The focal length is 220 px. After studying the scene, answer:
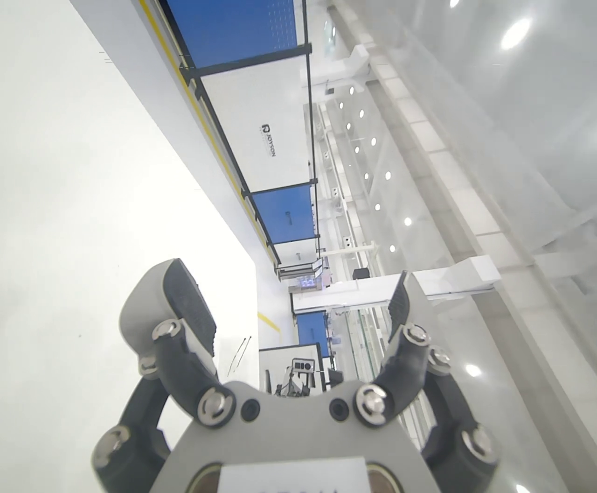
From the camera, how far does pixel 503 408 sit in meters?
3.028

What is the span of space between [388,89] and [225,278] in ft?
19.778

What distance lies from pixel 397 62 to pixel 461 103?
2.350 metres

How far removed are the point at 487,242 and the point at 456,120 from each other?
7.556 feet

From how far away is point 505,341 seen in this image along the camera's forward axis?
10.375 feet

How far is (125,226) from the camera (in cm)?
29.6

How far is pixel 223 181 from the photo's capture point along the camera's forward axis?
2009mm

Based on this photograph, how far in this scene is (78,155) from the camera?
0.242 meters

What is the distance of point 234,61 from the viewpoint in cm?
147.6

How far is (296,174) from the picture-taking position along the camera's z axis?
7.648 ft

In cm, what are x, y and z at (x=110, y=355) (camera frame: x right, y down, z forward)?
(-22.5, 11.4, 25.1)

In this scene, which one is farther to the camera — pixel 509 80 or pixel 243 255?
pixel 509 80

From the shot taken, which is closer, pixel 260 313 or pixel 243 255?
pixel 243 255

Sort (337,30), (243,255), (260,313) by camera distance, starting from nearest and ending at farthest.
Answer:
(243,255), (260,313), (337,30)

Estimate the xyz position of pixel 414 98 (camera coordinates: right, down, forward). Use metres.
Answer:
(2.561, -3.518, 4.489)

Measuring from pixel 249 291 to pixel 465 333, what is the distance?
4.381 metres

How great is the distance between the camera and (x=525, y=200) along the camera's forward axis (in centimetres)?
289.2
